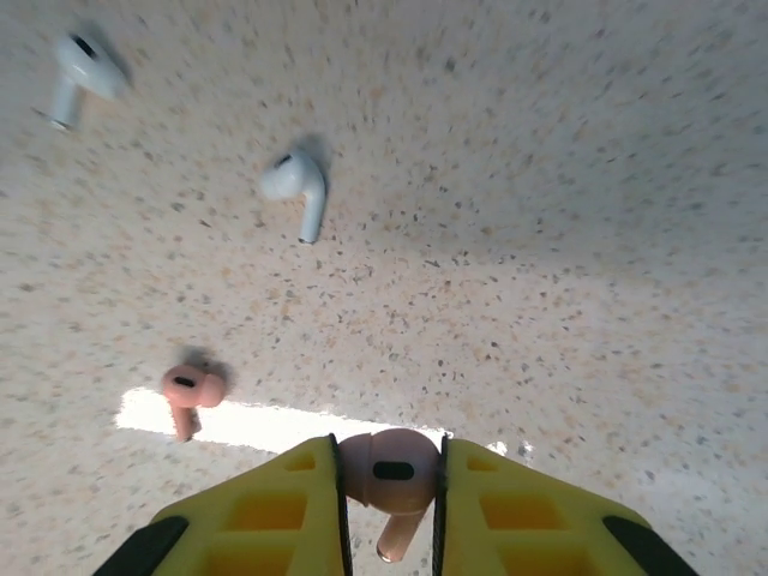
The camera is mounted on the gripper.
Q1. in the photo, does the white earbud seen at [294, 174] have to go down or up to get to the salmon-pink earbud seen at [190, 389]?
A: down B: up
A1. A: down

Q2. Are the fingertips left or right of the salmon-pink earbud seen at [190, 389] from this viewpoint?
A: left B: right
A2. B: right

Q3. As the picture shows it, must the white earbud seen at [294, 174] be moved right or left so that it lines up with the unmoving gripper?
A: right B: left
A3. A: right

